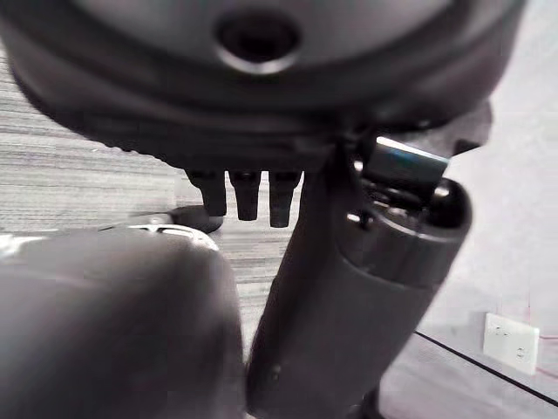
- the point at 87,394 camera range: 9.6 cm.
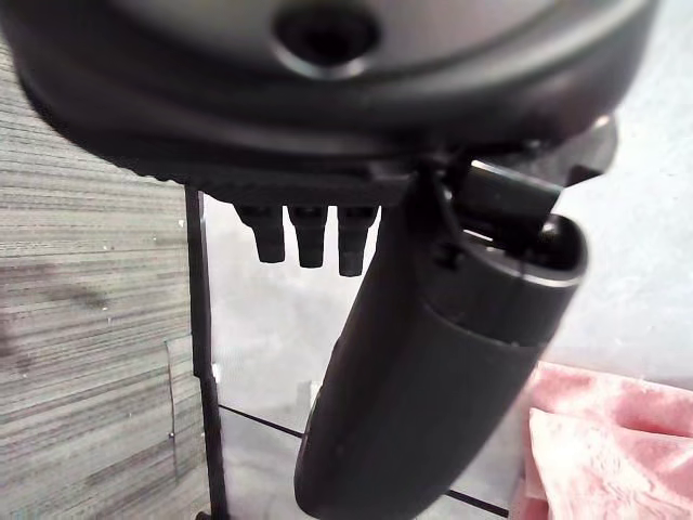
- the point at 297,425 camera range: 63.7 cm.
